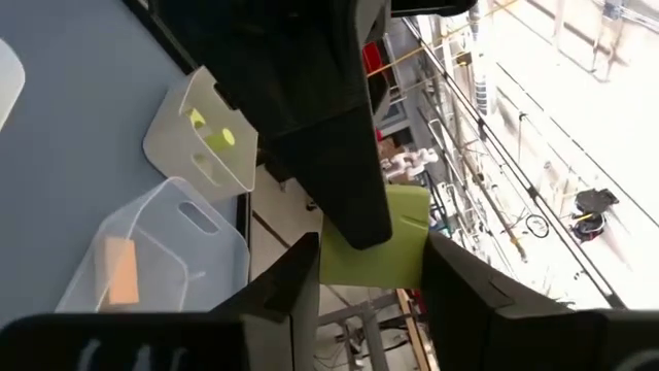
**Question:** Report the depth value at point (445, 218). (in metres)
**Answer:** Approximately 4.813 meters

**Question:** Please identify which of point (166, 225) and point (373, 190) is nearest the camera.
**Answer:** Point (373, 190)

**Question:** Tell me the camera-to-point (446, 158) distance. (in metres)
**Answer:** Approximately 4.711 meters

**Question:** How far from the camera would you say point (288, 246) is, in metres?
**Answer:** Approximately 2.807 meters

